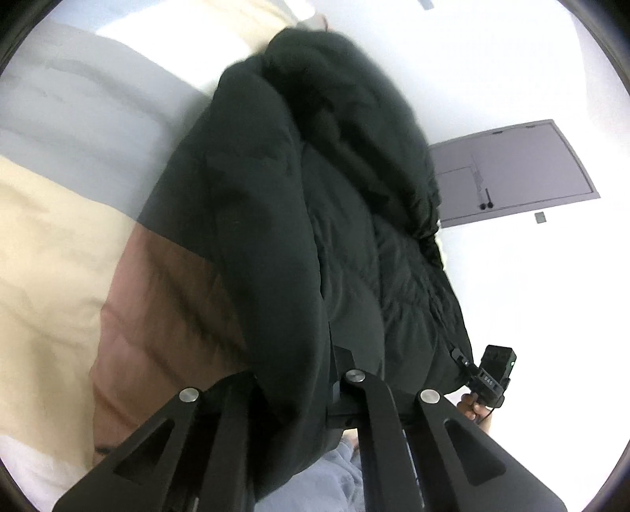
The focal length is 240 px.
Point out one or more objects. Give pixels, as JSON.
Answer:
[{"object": "large black padded jacket", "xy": [282, 220]}, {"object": "grey door", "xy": [516, 169]}]

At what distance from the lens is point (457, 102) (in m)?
1.372

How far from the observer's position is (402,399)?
0.242 ft

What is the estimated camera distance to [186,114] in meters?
0.189

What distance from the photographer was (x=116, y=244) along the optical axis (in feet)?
0.439

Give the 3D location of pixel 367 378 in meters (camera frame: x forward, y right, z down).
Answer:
(0.082, 0.022, 0.043)

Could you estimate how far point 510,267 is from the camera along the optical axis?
1.155 metres

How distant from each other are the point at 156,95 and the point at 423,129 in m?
2.211

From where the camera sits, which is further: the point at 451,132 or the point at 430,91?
the point at 451,132

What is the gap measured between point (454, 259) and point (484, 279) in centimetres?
26.1

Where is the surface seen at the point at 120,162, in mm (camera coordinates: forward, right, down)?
(139, -153, -83)

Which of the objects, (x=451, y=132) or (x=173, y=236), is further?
(x=451, y=132)

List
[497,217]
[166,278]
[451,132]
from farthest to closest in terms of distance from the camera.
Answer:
1. [451,132]
2. [497,217]
3. [166,278]

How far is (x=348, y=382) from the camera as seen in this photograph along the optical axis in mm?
81

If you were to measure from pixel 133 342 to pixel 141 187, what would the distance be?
0.394 feet

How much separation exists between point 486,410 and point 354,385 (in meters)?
0.459

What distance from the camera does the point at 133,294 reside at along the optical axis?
0.432 ft

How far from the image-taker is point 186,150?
17.3 cm
